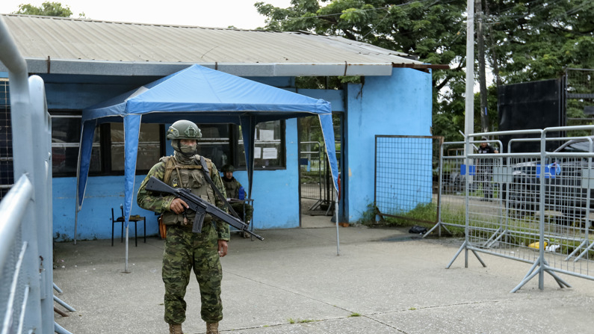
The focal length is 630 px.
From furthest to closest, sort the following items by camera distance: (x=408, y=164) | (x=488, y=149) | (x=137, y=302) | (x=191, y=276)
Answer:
(x=488, y=149) → (x=408, y=164) → (x=191, y=276) → (x=137, y=302)

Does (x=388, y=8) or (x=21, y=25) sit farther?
(x=388, y=8)

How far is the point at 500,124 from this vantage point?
58.9 feet

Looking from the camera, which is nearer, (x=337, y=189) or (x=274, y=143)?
(x=337, y=189)

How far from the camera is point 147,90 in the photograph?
8438 millimetres

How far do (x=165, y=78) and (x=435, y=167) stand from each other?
625 cm

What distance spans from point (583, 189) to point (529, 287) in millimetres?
1382

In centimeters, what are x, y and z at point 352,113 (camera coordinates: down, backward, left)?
(-108, -1266, -111)

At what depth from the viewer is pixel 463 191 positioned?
375 inches

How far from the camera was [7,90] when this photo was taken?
4812 mm

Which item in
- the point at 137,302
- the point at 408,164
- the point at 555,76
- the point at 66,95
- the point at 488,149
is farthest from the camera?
the point at 555,76

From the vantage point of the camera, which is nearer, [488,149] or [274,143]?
[274,143]

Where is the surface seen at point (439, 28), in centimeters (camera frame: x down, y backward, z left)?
(-552, -2506, -567)

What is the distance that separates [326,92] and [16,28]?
19.7 ft

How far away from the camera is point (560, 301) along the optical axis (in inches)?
251

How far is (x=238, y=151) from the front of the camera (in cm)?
1199

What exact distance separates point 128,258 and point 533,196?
5520 mm

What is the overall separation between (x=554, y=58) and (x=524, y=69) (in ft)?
3.75

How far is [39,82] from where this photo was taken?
2.71 m

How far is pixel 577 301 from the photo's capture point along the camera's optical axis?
6395 millimetres

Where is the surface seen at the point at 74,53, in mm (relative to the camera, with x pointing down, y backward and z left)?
(-1811, -10055, 3550)

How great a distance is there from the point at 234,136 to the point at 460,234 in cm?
451

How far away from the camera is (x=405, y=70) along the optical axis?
13078 mm
